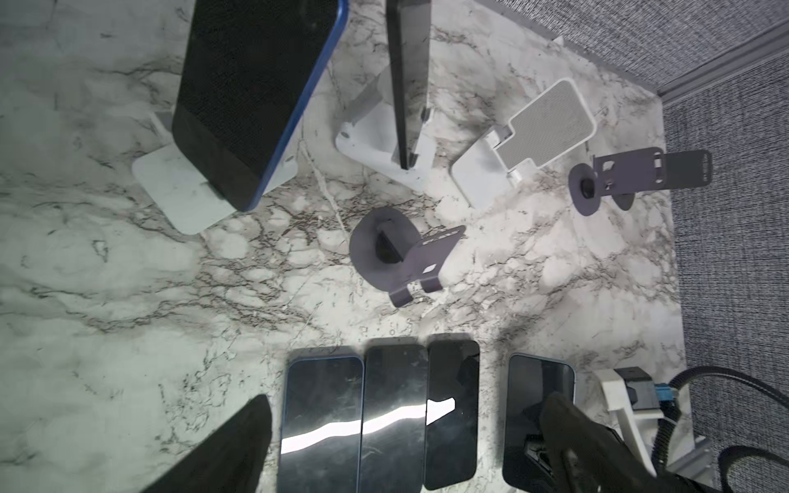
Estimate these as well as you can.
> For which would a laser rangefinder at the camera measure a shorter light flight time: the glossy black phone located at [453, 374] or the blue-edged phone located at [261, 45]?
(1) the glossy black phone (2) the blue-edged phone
2
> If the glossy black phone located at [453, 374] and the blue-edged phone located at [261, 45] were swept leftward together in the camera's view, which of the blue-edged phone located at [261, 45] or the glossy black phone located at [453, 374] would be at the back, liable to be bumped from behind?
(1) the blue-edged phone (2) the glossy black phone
2
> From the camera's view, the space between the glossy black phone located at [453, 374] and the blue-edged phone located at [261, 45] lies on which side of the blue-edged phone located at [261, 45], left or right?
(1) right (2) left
1
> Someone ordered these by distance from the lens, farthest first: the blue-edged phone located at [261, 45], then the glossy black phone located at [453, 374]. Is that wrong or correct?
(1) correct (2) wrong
2
